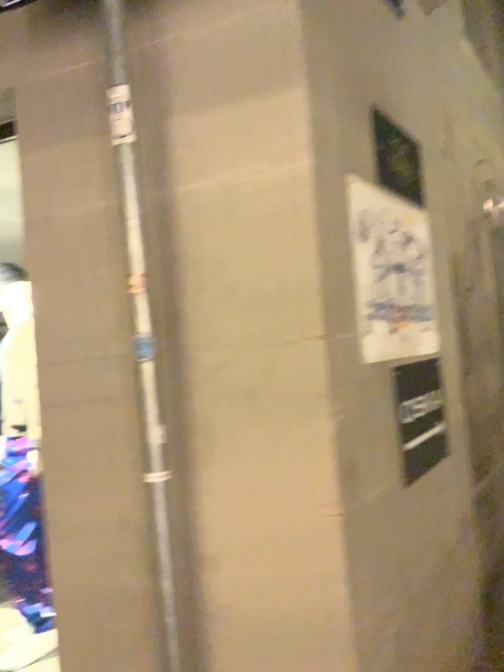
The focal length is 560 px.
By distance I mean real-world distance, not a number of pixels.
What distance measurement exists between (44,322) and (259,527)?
873mm

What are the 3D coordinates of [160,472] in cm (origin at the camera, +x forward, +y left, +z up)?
(166, 27, -42)

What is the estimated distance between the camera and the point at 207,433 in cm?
158

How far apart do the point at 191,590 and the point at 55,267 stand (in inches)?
40.6

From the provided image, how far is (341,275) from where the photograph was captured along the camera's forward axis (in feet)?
5.72

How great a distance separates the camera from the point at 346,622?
58.6 inches

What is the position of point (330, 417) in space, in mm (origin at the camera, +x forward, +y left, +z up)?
(1535, -218, -242)

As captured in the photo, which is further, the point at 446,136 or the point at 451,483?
the point at 446,136

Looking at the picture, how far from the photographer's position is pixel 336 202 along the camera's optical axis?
1.72 metres

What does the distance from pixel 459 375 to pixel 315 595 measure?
101 centimetres

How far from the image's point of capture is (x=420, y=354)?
67.2 inches

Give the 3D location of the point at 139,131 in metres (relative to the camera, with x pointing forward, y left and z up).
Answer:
(1.60, 0.32, 0.56)

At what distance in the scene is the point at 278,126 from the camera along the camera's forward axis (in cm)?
153

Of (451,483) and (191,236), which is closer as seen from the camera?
(191,236)

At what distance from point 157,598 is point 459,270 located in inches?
61.4

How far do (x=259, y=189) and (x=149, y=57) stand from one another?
1.56ft

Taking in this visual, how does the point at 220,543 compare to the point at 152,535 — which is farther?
the point at 152,535

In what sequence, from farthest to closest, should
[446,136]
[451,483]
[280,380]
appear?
[446,136] → [451,483] → [280,380]

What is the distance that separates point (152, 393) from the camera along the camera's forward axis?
1665 millimetres

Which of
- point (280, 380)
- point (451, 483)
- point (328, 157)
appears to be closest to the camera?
point (280, 380)

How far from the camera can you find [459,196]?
216 cm

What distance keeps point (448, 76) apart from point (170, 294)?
154 cm

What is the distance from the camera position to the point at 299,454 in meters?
1.52
